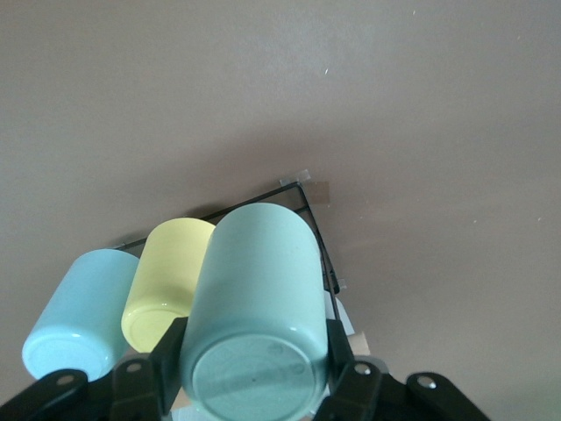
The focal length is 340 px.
Let me know the depth of the point at (248, 92). Give it in mm. 316 mm
From the camera, how far is the point at (337, 171) (mm)? 340 mm
Check: the mint cup seen at (255, 289) nearer than 300 mm to camera? Write 1 for yes and 0 for no. 1
distance from camera to the point at (118, 219) (mm)? 356 mm
How big is the depth gap between the point at (345, 196) and the point at (57, 392) (mm)? 249 mm
How far is the point at (316, 26) from where the picture was taken (mm)? 299 mm
How far away from the viewer does the point at (220, 30) sit (mm)? 299 mm
